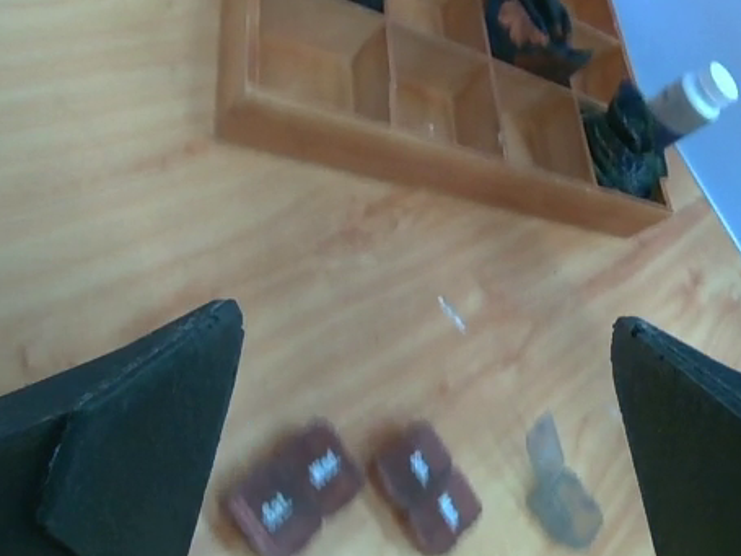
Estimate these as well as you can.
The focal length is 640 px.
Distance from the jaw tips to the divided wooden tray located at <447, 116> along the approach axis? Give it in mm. 286
